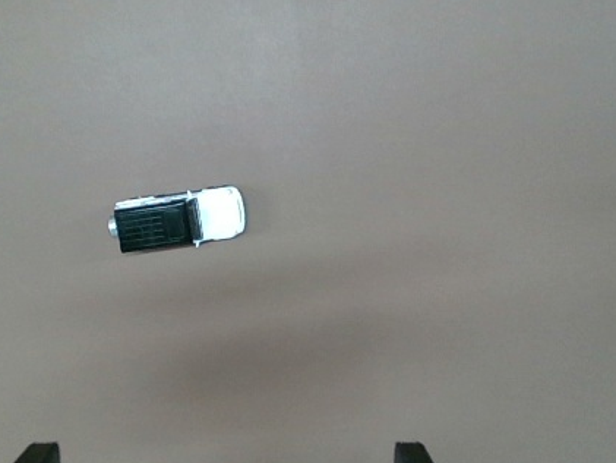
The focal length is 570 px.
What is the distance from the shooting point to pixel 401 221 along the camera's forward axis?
23.67 inches

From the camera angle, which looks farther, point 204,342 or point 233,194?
point 204,342

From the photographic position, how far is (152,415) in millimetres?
612

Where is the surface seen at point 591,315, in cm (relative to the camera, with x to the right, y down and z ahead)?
(30.7, 9.2, 63.7)

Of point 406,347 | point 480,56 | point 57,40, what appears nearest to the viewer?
point 57,40

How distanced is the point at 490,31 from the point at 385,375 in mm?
372

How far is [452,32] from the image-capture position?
575 millimetres

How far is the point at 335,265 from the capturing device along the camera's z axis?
60.3 centimetres

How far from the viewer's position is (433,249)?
609 millimetres

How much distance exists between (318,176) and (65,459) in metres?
0.42

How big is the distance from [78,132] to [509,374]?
0.53m

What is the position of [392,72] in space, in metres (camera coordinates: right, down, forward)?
(0.084, -0.158, 0.575)

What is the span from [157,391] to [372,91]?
1.284 ft

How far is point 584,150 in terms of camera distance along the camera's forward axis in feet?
1.99

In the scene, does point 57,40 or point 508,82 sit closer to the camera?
point 57,40

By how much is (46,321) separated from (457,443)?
47.4cm

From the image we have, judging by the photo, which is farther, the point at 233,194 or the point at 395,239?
the point at 395,239

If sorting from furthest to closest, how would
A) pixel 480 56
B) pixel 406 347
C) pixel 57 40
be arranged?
pixel 406 347, pixel 480 56, pixel 57 40

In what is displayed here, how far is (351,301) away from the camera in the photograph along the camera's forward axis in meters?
0.61

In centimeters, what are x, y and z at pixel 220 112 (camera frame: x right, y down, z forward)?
(-8.9, -12.0, 56.6)

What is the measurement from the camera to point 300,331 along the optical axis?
611 mm

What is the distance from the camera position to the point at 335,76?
1.873 feet

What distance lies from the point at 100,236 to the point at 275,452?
307mm
